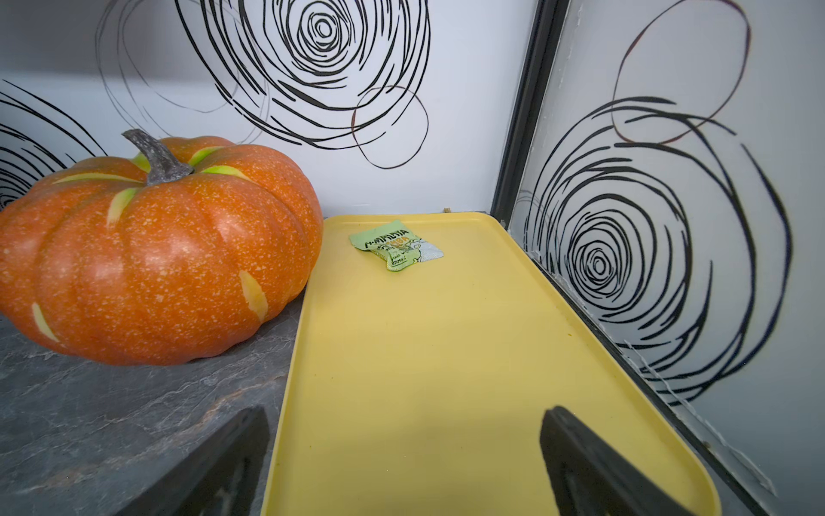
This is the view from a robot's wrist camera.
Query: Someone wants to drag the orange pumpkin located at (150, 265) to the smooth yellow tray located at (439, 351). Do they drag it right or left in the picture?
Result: Right
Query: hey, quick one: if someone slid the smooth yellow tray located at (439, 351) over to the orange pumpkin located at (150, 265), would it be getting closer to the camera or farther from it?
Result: Closer
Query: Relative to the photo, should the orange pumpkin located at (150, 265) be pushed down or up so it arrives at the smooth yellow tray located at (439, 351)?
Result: Down
